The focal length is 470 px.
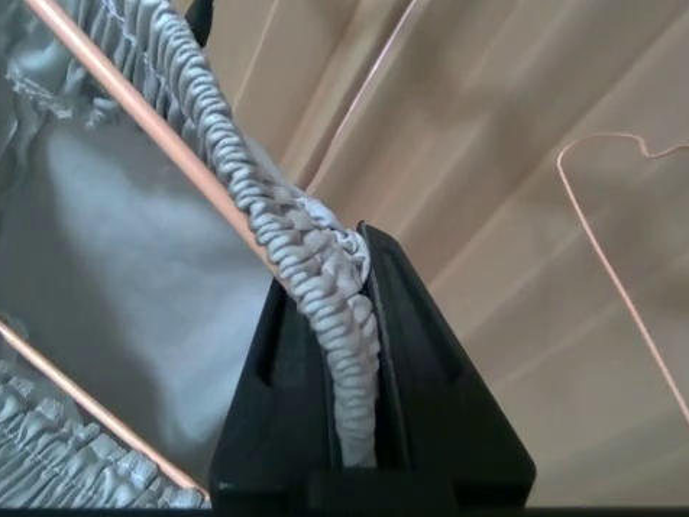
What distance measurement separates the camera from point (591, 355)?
576mm

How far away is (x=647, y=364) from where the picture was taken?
1.777 feet

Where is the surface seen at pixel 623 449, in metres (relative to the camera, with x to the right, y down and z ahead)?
(0.335, 0.231, 0.586)

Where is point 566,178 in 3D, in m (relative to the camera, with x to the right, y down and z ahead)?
(0.239, -0.086, 0.524)

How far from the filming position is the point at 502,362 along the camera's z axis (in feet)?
2.152

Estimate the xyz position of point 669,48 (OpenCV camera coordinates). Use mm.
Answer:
(281, -182, 426)

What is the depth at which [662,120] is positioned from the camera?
452 mm

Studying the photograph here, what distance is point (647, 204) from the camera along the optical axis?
19.09 inches

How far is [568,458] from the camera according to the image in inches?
24.94

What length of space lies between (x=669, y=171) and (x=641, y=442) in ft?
1.041

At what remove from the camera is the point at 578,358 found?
586 millimetres

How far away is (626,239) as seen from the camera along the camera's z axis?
50.8 centimetres

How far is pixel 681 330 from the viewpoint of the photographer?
0.511 metres

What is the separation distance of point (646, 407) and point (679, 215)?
0.229 meters
